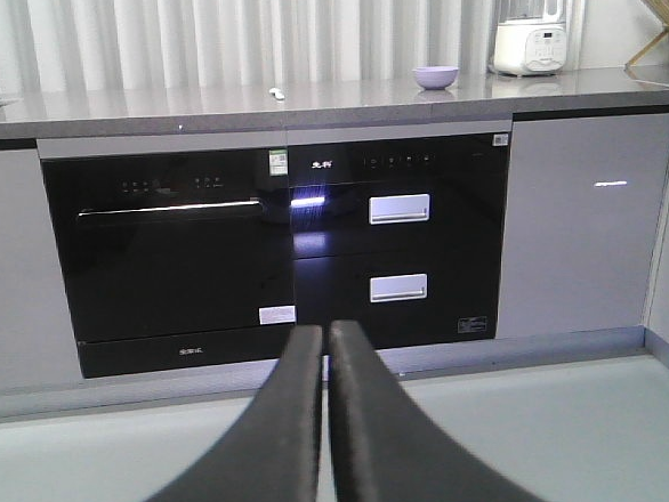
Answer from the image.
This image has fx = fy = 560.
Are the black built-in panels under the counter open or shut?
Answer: Shut
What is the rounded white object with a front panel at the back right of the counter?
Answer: It looks like a rice cooker.
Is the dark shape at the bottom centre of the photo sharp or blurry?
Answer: It is blurry, while the cabinets behind it look sharper.
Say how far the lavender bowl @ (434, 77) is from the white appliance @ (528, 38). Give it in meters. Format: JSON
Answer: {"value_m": 0.43}
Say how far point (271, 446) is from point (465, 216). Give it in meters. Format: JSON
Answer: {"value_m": 1.52}
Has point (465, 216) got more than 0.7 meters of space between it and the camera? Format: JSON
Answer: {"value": true}
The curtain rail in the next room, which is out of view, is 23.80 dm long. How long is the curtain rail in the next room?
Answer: 23.80 dm
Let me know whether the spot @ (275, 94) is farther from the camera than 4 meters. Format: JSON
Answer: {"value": false}
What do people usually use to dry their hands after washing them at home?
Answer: A towel
